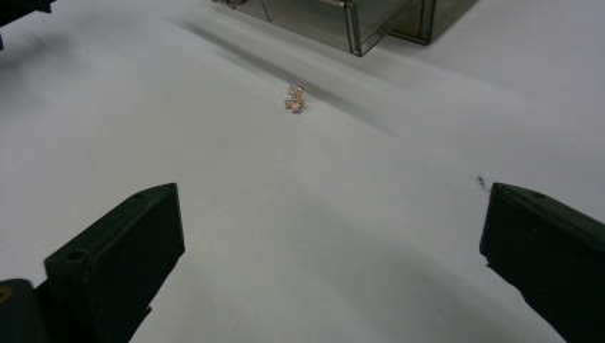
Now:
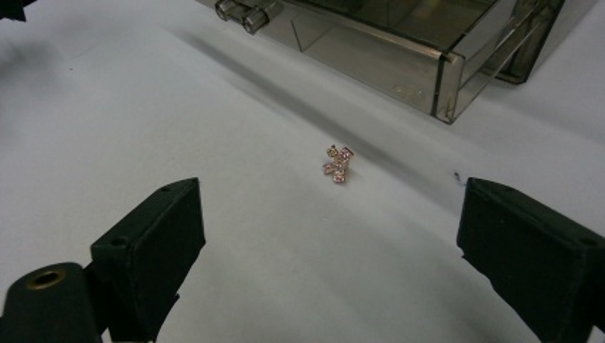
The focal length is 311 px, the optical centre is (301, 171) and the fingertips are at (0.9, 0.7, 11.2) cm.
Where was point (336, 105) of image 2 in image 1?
[297, 64]
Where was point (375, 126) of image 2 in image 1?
[325, 76]
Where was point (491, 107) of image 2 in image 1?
[406, 60]
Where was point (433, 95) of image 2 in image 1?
[347, 36]
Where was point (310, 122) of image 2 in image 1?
[277, 76]
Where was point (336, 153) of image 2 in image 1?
[293, 91]
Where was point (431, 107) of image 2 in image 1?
[349, 47]
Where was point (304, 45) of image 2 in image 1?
[271, 16]
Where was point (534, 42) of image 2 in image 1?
[429, 10]
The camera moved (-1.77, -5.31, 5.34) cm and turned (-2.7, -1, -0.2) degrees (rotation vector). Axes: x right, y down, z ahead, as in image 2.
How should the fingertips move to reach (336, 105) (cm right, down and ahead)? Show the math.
Same point in image 1: (297, 64)
Lens distortion: small
With the camera's turn undone = (297, 64) rotated by (2.7, 1, 0.2) degrees = (303, 47)
Disparity in y = 47 − 105 = -58 px
Pixels from centre = 47 − 171 = -124 px
Depth = (focal length × move down − pixels from centre × move ahead) / disparity = (311 × (-5.31) − (-124) × 5.34) / (-58) = (-1651.41 − (-662.16)) / (-58) = -989.25 / (-58) = 17.1 cm
Right of the camera = (x − centre x) × depth / focal length = (336 − 301) × 17.1 / 311 = 1.9 cm
Down from the camera = (y − centre y) × depth / focal length = (105 − 171) × 17.1 / 311 = -3.6 cm
From the fingertips = (right, down, depth) − fingertips = (1.9, -3.6, 17.1) − (0.9, 0.7, 11.2) = (1.0, -4.3, 5.9) cm
Between the fingers? no
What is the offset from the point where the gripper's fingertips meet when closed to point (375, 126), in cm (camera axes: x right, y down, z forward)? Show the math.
Same point in image 1: (325, 76)
Lens distortion: small
With the camera's turn undone = (325, 76) rotated by (2.7, 1, 0.2) degrees = (331, 60)
Disparity in y = 60 − 126 = -66 px
Pixels from centre = 60 − 171 = -111 px
Depth = (focal length × move down − pixels from centre × move ahead) / disparity = (311 × (-5.31) − (-111) × 5.34) / (-66) = (-1651.41 − (-592.74)) / (-66) = -1058.67 / (-66) = 16.0 cm
Right of the camera = (x − centre x) × depth / focal length = (375 − 301) × 16.0 / 311 = 3.8 cm
Down from the camera = (y − centre y) × depth / focal length = (126 − 171) × 16.0 / 311 = -2.3 cm
From the fingertips = (right, down, depth) − fingertips = (3.8, -2.3, 16.0) − (0.9, 0.7, 11.2) = (2.9, -3.0, 4.8) cm
Between the fingers? no
